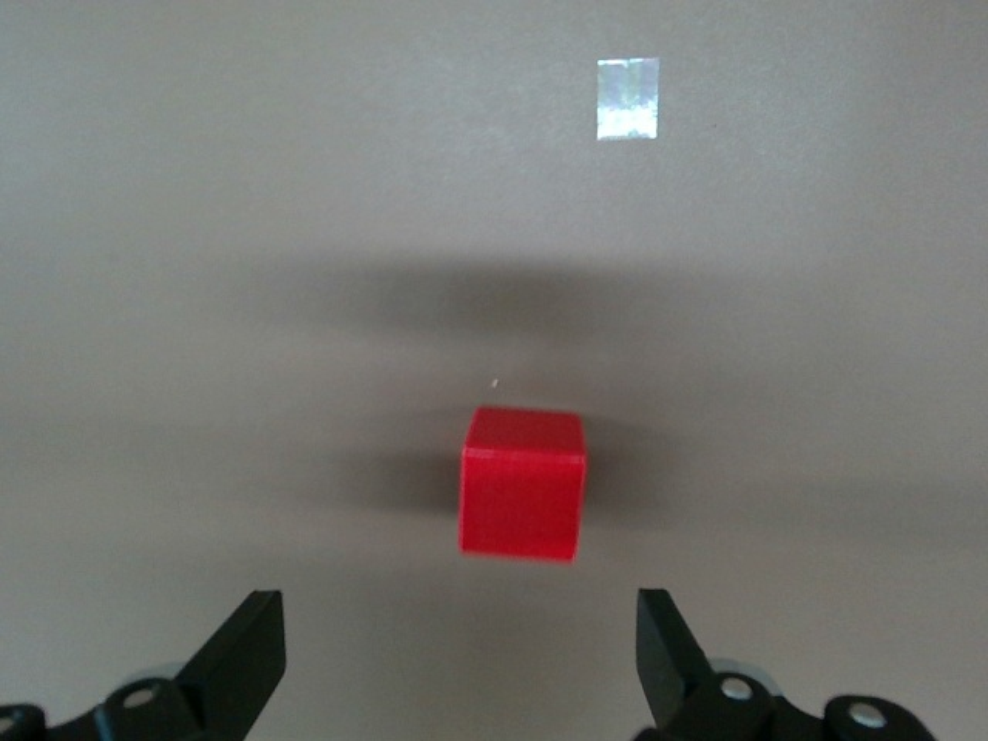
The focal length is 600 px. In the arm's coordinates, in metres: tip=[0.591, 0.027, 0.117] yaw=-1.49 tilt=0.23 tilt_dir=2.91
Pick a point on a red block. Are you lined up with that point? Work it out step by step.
Red block: pixel (522, 471)
Where the gripper would land: (487, 473)
Error right in the picture ≈ 0.014 m
Error up in the picture ≈ 0.001 m
Picture right, in the arm's axes = (cos(yaw), sin(yaw)) = (cos(-1.49), sin(-1.49)) = (0.081, -0.997)
Picture up, in the arm's axes = (-sin(yaw), cos(yaw)) = (0.997, 0.081)
Move = error right × picture right + error up × picture up = 0.014 × (0.081, -0.997) + 0.001 × (0.997, 0.081) = (0.002, -0.014) m
Goal = tip + move = (0.591, 0.027) + (0.002, -0.014) = (0.593, 0.013) m
Distance to move = √(0.002² + (-0.014)²) = 0.014 m
Lined up (within 0.02 m)? 0.014 < 0.02, so yes
